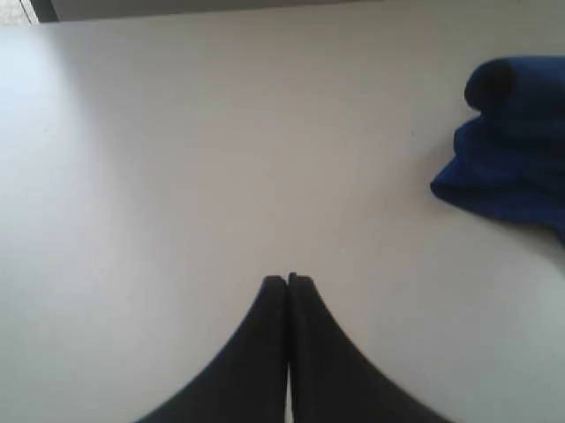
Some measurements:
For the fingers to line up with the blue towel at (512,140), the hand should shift 171mm right.
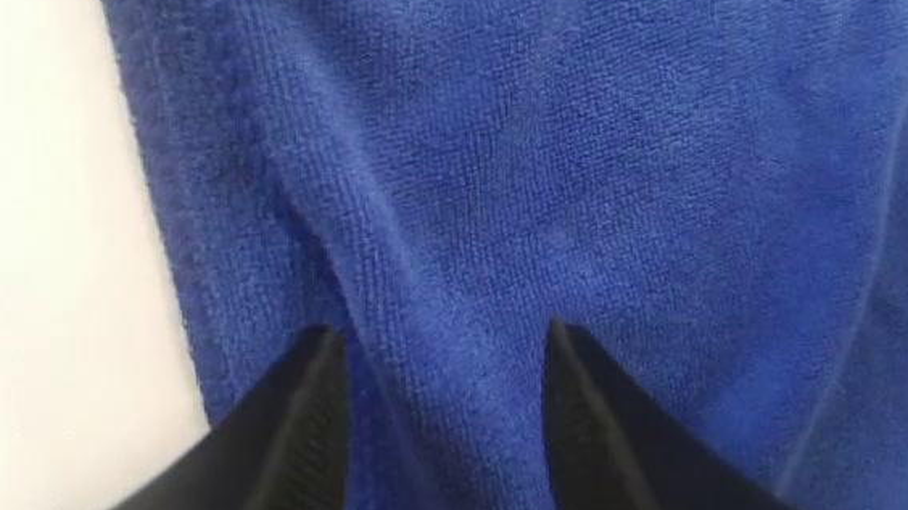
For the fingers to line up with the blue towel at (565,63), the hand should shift 23mm right.
